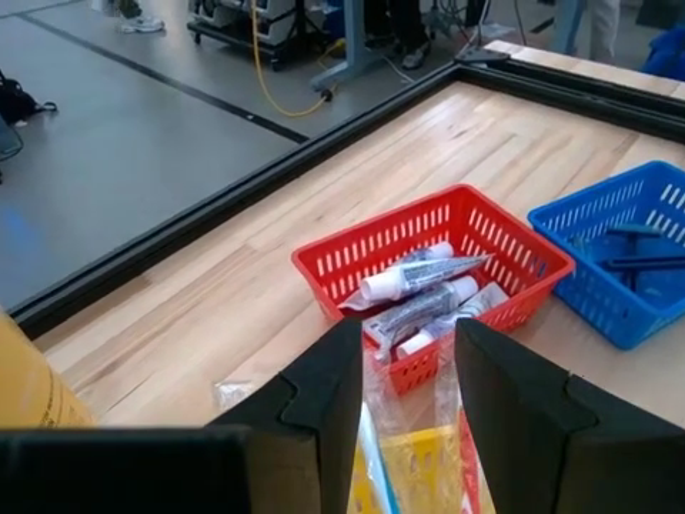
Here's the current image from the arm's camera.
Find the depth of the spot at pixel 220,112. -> The distance between the lens and the spot at pixel 220,112 is 2.47 meters.
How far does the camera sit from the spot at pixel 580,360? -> In this image, the depth of the spot at pixel 580,360 is roughly 0.29 meters.
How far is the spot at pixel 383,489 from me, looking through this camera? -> Relative to the camera, the spot at pixel 383,489 sits at a depth of 0.18 meters.
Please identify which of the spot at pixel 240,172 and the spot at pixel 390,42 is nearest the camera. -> Between the spot at pixel 240,172 and the spot at pixel 390,42, the one that comes first in depth is the spot at pixel 240,172.
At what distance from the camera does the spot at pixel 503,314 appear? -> From the viewpoint of this photo, the spot at pixel 503,314 is 0.28 meters away.
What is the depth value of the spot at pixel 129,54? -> The depth of the spot at pixel 129,54 is 3.13 meters.
